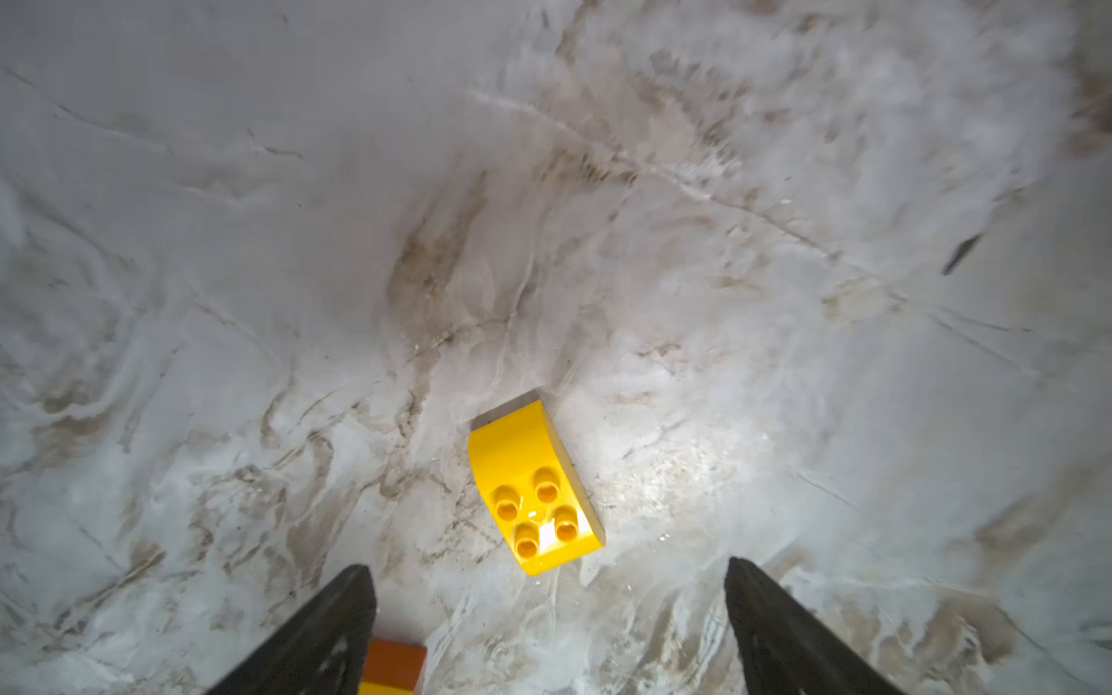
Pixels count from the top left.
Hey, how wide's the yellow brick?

Something like 0.035 m.

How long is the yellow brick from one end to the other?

Somewhere around 0.058 m.

